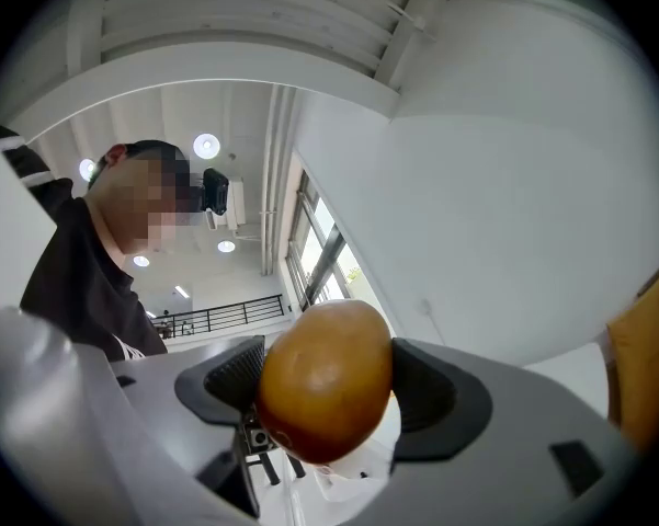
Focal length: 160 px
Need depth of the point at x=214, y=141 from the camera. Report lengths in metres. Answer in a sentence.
Relative to the camera, the point at x=214, y=141 sits at a depth of 2.3 m.
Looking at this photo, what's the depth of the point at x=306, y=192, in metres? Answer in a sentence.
The distance from the camera to the point at x=306, y=192 is 3.5 m.
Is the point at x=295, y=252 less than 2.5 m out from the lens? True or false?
False
